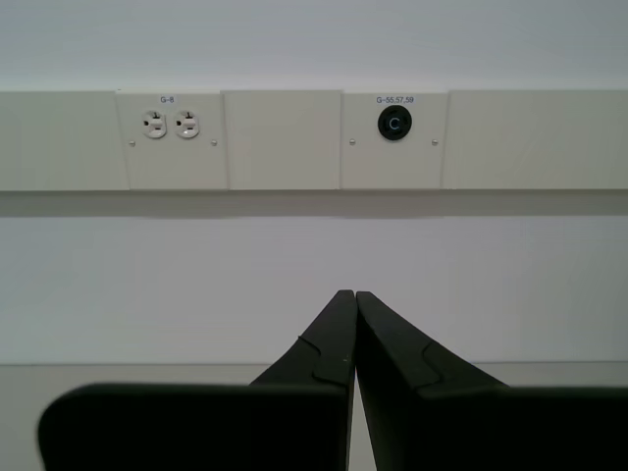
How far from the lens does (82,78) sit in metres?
0.492

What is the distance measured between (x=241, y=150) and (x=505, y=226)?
1.298ft

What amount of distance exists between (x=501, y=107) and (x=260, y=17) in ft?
1.069

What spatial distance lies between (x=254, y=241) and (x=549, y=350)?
510 mm

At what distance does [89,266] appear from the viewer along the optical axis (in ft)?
1.890

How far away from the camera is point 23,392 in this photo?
1.823ft

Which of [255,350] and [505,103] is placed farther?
[255,350]

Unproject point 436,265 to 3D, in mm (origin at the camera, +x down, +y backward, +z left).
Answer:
(41, -583, -174)

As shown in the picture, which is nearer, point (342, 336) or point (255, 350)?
point (342, 336)

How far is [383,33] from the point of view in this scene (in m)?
0.483

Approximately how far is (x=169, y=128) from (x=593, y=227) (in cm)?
62.0

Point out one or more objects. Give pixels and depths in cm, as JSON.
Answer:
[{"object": "round black socket", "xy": [394, 123], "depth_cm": 48.4}, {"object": "double outlet", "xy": [168, 125], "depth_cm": 47.8}]

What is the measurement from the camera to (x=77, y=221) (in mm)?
555

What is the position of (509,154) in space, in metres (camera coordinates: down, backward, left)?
(-0.112, -0.505, -0.249)

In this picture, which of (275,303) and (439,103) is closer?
(439,103)

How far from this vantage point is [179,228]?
0.560m

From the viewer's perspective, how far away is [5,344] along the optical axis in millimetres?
611

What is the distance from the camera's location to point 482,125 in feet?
1.605
